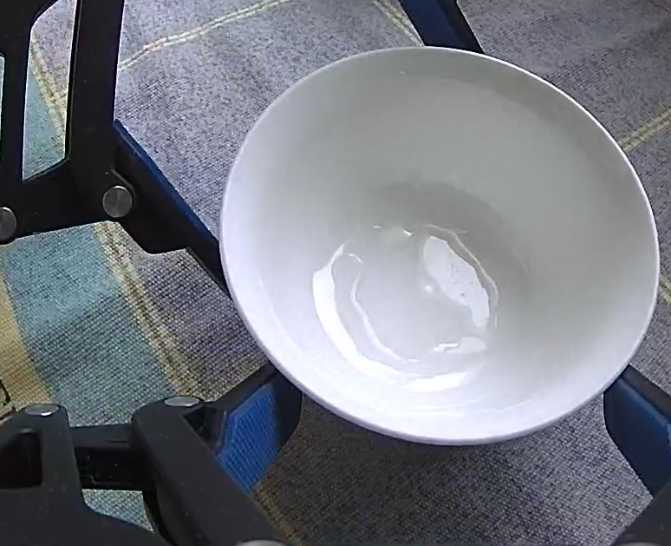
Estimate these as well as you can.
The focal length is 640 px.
camera-nearest of point 126,160 and point 347,539 ... point 126,160
lens-to-point 553,537 distance ... 17.2 cm
range to point 40,414 ... 9.6 cm
closest to lens, point 662,426 or point 577,371 ... point 662,426
viewer distance to point 286,57 ... 26.6 cm
